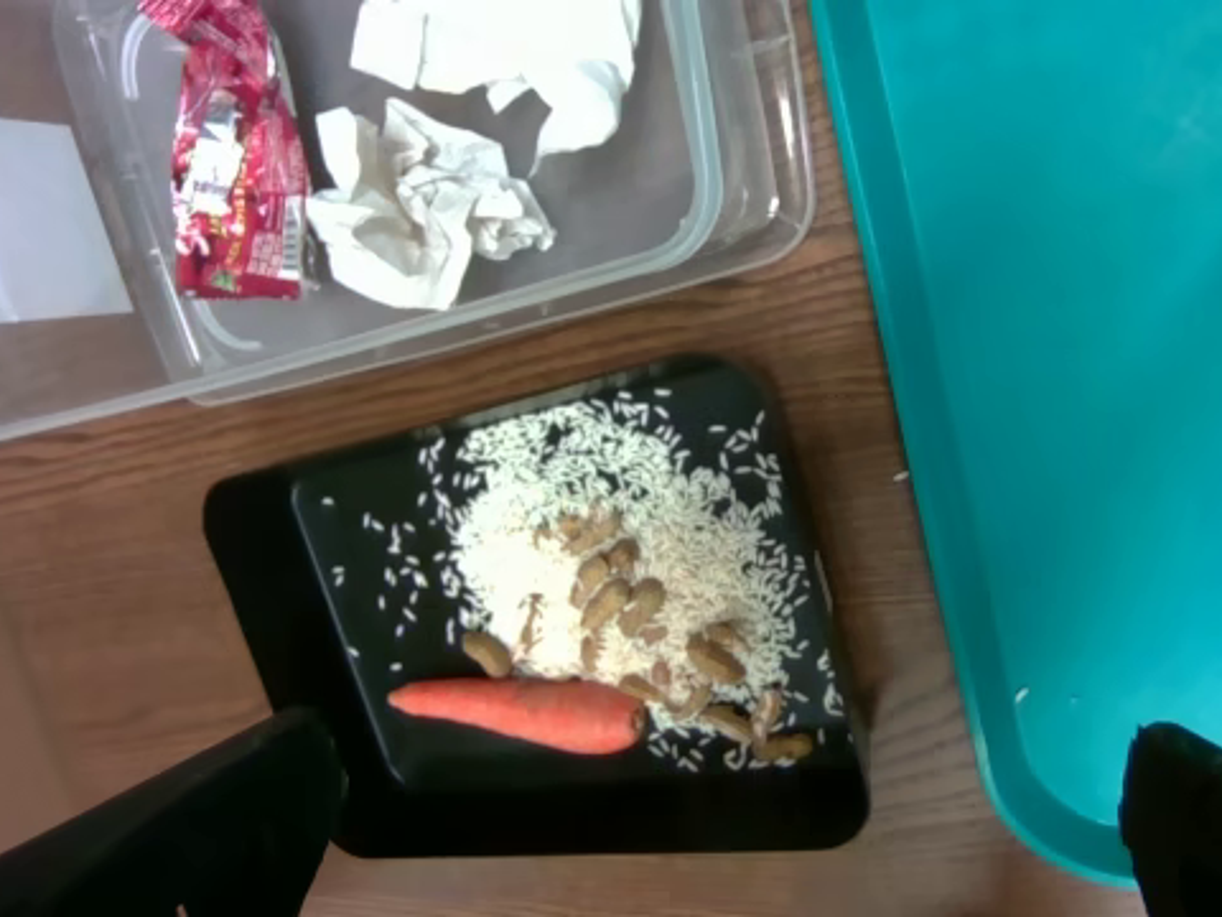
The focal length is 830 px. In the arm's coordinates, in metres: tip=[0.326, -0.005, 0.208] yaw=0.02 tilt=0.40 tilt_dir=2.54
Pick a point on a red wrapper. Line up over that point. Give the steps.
Red wrapper: pixel (240, 187)
Spot straight below the gripper: (922, 435)
Offset right in the picture ≈ -0.272 m
Offset up in the picture ≈ 0.084 m
Picture right, in the arm's axes = (cos(yaw), sin(yaw)) = (cos(0.02), sin(0.02)) = (1.000, 0.020)
Picture up, in the arm's axes = (-sin(yaw), cos(yaw)) = (-0.020, 1.000)
Move = offset right * picture right + offset up * picture up = -0.272 * (1.000, 0.020) + 0.084 * (-0.020, 1.000) = (-0.274, 0.079) m
Goal = tip + move = (0.326, -0.005) + (-0.274, 0.079) = (0.052, 0.074) m
Length of the move = sqrt((-0.274)^2 + 0.079^2) = 0.285 m
Lined up before moving (within 0.02 m)? 0.285 >= 0.02, so no
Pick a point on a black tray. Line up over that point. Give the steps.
Black tray: pixel (462, 790)
Spot straight below the gripper: (922, 435)
Offset right in the picture ≈ -0.211 m
Offset up in the picture ≈ -0.196 m
Picture right, in the arm's axes = (cos(yaw), sin(yaw)) = (cos(0.02), sin(0.02)) = (1.000, 0.020)
Picture up, in the arm's axes = (-sin(yaw), cos(yaw)) = (-0.020, 1.000)
Move = offset right * picture right + offset up * picture up = -0.211 * (1.000, 0.020) + (-0.196) * (-0.020, 1.000) = (-0.207, -0.200) m
Goal = tip + move = (0.326, -0.005) + (-0.207, -0.200) = (0.119, -0.205) m
Length of the move = sqrt((-0.207)^2 + (-0.200)^2) = 0.288 m
Lined up before moving (within 0.02 m)? 0.288 >= 0.02, so no
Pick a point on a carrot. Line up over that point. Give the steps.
Carrot: pixel (581, 717)
Spot straight below the gripper: (922, 435)
Offset right in the picture ≈ -0.132 m
Offset up in the picture ≈ -0.128 m
Picture right, in the arm's axes = (cos(yaw), sin(yaw)) = (cos(0.02), sin(0.02)) = (1.000, 0.020)
Picture up, in the arm's axes = (-sin(yaw), cos(yaw)) = (-0.020, 1.000)
Move = offset right * picture right + offset up * picture up = -0.132 * (1.000, 0.020) + (-0.128) * (-0.020, 1.000) = (-0.129, -0.131) m
Goal = tip + move = (0.326, -0.005) + (-0.129, -0.131) = (0.197, -0.136) m
Length of the move = sqrt((-0.129)^2 + (-0.131)^2) = 0.184 m
Lined up before moving (within 0.02 m)? 0.184 >= 0.02, so no
